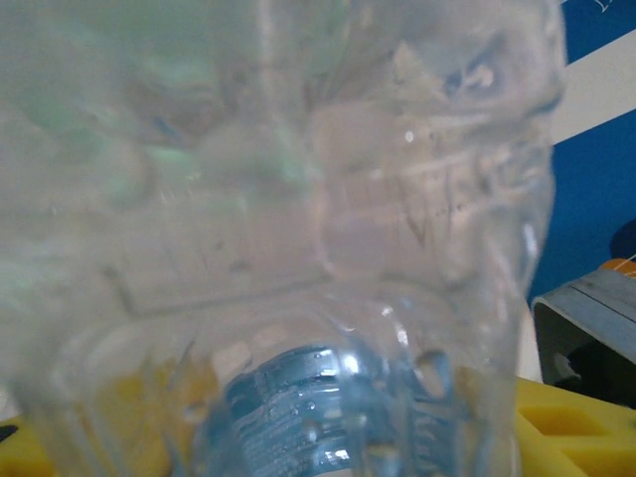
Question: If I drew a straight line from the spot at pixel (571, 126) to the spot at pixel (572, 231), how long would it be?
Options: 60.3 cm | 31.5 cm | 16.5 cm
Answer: 16.5 cm

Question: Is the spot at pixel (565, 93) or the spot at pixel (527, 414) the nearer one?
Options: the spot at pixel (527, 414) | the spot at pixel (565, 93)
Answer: the spot at pixel (527, 414)

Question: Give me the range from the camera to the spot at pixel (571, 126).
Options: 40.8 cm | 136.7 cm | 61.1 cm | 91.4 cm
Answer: 61.1 cm

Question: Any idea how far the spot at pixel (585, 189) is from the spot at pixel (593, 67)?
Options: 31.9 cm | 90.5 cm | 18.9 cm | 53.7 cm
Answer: 18.9 cm

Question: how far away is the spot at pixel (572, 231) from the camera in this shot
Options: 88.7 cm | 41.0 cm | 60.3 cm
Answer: 60.3 cm

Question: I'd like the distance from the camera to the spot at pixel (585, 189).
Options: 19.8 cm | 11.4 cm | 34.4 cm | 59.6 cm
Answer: 59.6 cm

